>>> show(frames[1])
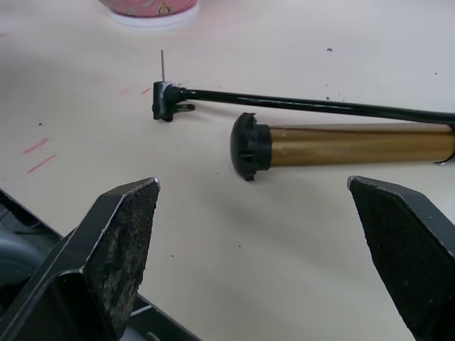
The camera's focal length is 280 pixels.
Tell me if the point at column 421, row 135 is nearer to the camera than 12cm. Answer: no
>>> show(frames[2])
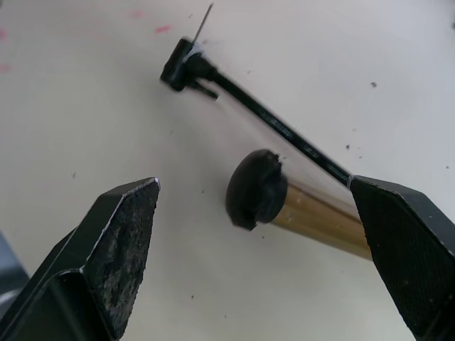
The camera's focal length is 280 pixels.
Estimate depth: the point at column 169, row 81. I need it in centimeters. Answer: 17.6cm
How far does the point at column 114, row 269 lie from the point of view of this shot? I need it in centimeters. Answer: 6.6cm
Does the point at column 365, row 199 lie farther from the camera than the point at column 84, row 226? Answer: yes
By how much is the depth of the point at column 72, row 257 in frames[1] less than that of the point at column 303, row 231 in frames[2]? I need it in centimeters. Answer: 11.0cm
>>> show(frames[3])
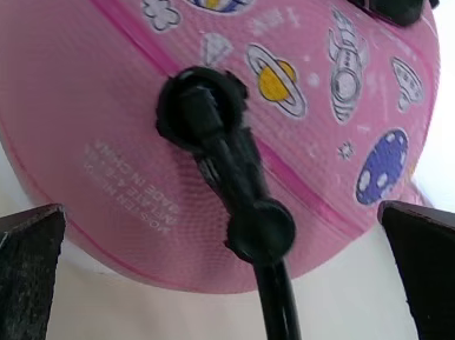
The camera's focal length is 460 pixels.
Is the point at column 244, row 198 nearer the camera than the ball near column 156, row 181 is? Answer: yes
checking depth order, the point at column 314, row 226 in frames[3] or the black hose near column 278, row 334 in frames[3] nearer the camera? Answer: the black hose near column 278, row 334 in frames[3]
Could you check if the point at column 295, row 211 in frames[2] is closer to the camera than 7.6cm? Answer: no
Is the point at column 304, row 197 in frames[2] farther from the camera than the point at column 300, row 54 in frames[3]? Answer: yes
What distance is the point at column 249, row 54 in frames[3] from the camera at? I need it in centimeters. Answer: 11.3cm
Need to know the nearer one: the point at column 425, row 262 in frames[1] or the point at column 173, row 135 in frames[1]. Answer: the point at column 425, row 262 in frames[1]
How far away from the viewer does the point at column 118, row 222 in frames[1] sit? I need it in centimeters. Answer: 6.7cm
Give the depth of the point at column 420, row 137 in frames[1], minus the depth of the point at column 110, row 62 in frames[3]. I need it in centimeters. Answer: 8.6cm
